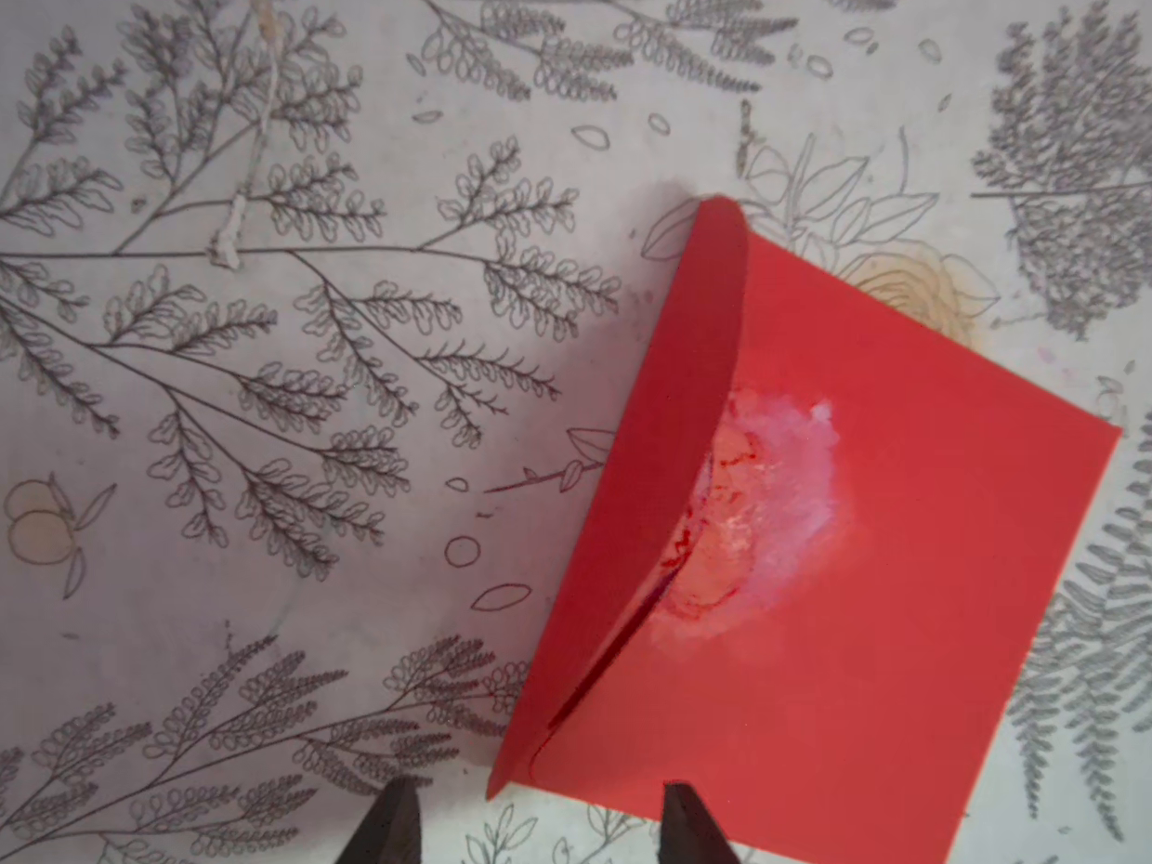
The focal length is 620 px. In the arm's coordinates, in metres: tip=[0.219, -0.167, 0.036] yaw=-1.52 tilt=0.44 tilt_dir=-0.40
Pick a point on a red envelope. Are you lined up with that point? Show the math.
Red envelope: at (847, 490)
Spot straight below the gripper: (537, 742)
Offset right in the picture ≈ 0.065 m
Offset up in the picture ≈ 0.041 m
Picture right, in the arm's axes = (cos(yaw), sin(yaw)) = (cos(-1.52), sin(-1.52)) = (0.051, -0.999)
Picture up, in the arm's axes = (-sin(yaw), cos(yaw)) = (0.999, 0.051)
Move = offset right × picture right + offset up × picture up = 0.065 × (0.051, -0.999) + 0.041 × (0.999, 0.051) = (0.044, -0.063) m
New position = tip + move = (0.219, -0.167) + (0.044, -0.063) = (0.263, -0.230) m
Length of the move = √(0.044² + (-0.063)²) = 0.077 m
Lined up (within 0.02 m)? 0.077 ≥ 0.02, so no
